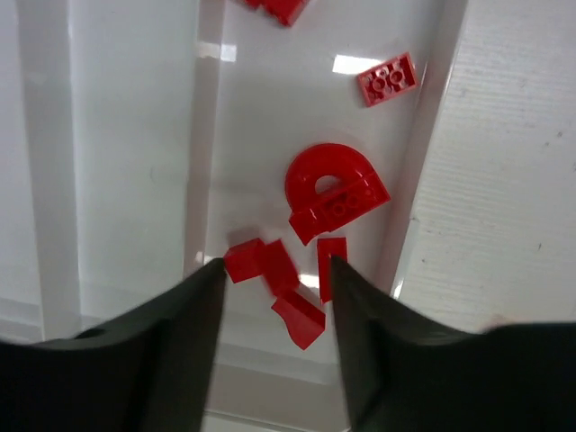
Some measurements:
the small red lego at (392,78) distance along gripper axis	7 cm
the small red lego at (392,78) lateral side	right
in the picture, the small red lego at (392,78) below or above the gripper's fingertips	above
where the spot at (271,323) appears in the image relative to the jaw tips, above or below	below
